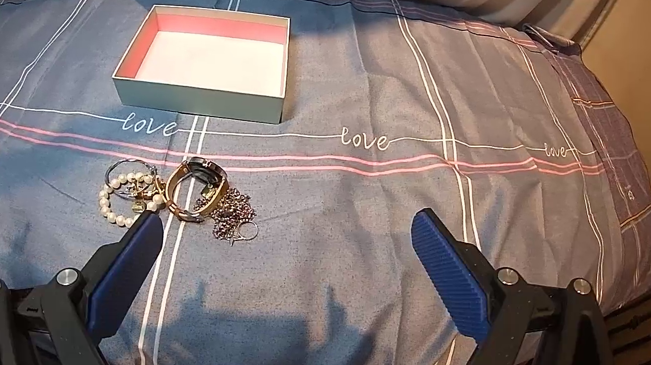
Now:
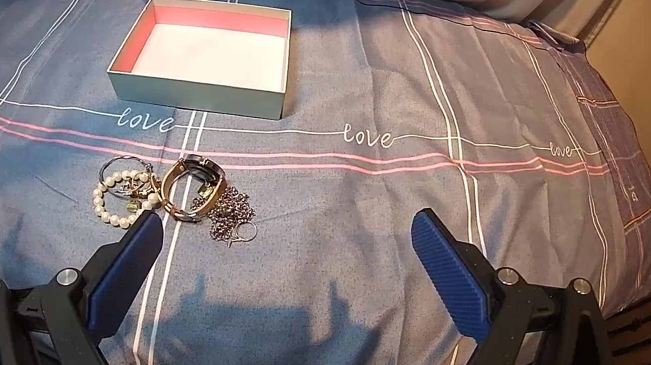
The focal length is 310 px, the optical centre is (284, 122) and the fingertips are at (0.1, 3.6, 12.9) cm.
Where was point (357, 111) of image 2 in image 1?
[354, 114]
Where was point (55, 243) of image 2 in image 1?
[63, 243]
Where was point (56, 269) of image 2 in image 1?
[58, 269]
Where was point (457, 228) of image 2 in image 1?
[453, 227]
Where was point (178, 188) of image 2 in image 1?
[181, 189]
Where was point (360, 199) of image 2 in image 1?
[357, 199]
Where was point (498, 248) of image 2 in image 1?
[492, 246]
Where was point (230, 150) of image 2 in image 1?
[232, 153]
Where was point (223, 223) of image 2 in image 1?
[225, 223]
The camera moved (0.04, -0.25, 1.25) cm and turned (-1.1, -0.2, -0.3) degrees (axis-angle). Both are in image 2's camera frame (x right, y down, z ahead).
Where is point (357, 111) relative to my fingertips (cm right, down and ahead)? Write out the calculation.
Match in image 1: (354, 114)
Lens distortion: small
Corrected for the turn = (354, 114) rotated by (1.1, 0.2, 0.3) degrees = (355, 108)
Parallax in y = 108 − 111 = -3 px, too small to triangulate
Depth ≈ 36.2 cm
Right of the camera ≈ 8.7 cm
Down from the camera ≈ -1.4 cm
Offset = (right, down, depth) − fingertips = (8.7, -1.4, 36.2) − (0.1, 3.6, 12.9) = (8.6, -5.0, 23.3) cm
If I closed now, would that point be between the fingertips? no
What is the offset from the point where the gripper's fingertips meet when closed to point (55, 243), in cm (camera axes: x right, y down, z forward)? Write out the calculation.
Match in image 1: (63, 243)
Lens distortion: too large to triangulate
Depth ≈ 21.2 cm
Right of the camera ≈ -21.2 cm
Down from the camera ≈ 11.2 cm
Offset = (right, down, depth) − fingertips = (-21.2, 11.2, 21.2) − (0.1, 3.6, 12.9) = (-21.3, 7.6, 8.3) cm
If I closed now, would that point be between the fingertips? no
